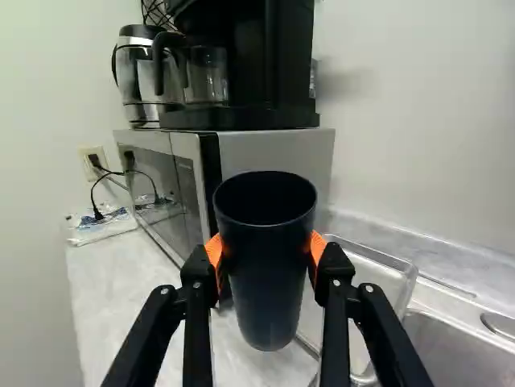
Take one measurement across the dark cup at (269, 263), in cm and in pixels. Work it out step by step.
Physical size ≈ 17.8 cm
Edges: (268, 171), (270, 350)
Apparent size = √((270 - 268)² + (350 - 171)²) = 179 px
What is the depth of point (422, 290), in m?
0.41
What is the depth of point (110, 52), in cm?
61.2
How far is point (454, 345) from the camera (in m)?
0.33
